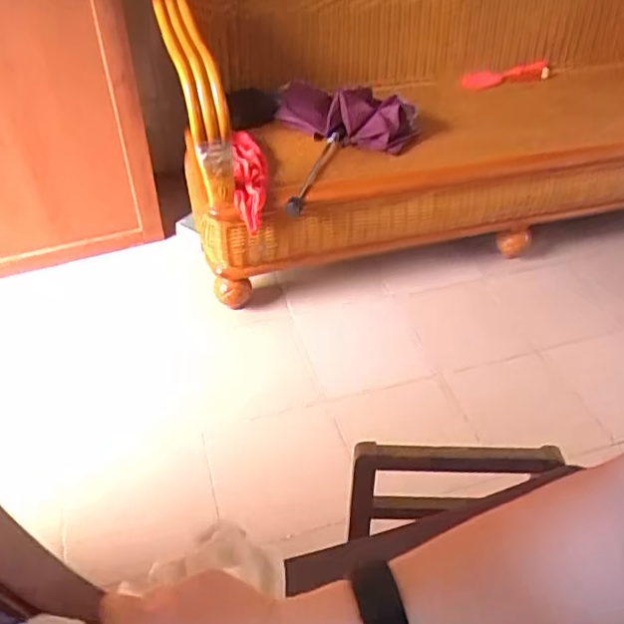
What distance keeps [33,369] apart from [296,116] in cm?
108.1

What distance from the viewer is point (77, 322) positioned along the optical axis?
1.752m

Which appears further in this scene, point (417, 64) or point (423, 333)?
point (423, 333)

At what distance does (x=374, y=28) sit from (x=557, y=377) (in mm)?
1051

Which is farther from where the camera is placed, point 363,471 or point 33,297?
point 33,297

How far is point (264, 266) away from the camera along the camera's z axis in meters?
1.472

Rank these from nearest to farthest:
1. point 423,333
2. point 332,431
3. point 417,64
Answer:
point 332,431 < point 417,64 < point 423,333

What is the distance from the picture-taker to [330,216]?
141.3 centimetres

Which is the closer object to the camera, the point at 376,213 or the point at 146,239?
the point at 376,213

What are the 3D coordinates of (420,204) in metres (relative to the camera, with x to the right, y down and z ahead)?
(0.268, -0.266, 1.456)

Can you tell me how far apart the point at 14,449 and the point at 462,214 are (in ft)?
4.858

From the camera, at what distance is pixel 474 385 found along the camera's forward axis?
1494mm

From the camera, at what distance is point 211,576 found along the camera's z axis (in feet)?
1.102

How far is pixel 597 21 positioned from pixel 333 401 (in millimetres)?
1331

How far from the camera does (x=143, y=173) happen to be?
4.799ft

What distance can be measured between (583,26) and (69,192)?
1.486m

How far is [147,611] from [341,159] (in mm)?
1245

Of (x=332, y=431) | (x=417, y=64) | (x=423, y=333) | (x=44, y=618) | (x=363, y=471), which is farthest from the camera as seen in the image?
(x=423, y=333)

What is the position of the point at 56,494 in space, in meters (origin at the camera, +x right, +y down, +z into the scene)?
(-0.827, 0.592, 1.901)

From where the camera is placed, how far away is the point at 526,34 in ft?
5.284

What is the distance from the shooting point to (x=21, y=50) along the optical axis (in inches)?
43.57

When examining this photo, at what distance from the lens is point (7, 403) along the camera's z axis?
1.764 meters

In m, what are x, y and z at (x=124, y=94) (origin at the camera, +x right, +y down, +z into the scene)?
(-0.410, -0.475, 1.282)
